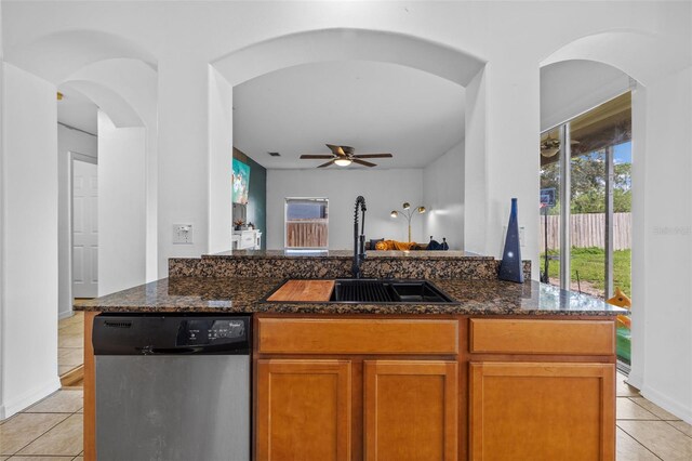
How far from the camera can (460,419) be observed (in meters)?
1.31

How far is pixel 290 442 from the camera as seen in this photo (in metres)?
1.30

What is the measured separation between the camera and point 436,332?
1.31 meters

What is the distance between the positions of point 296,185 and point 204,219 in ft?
21.7

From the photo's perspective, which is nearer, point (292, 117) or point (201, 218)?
point (201, 218)

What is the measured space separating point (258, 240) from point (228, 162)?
5387 millimetres

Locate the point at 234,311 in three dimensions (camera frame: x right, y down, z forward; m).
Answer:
(-0.42, 0.30, 1.32)

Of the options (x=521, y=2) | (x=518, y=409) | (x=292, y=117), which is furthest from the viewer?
(x=292, y=117)

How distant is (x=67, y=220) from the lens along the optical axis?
4320mm

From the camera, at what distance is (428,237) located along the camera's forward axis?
802 cm

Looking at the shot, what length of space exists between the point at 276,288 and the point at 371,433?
715 mm

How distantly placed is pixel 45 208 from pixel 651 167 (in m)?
3.99

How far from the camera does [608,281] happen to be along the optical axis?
3281 millimetres

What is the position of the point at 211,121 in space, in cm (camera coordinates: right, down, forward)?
(-75, -61, 197)

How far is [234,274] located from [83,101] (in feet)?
10.1

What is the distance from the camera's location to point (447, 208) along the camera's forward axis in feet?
21.5

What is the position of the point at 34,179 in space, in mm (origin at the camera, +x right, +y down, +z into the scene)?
(-1971, -324, 2234)

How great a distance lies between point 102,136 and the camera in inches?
129

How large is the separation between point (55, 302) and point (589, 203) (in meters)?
4.52

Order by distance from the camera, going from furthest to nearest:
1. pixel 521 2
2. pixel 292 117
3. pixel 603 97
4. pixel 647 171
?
pixel 292 117 > pixel 603 97 > pixel 647 171 > pixel 521 2

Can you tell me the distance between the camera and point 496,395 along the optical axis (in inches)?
51.1

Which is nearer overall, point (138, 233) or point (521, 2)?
point (521, 2)

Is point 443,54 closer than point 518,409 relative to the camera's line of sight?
No
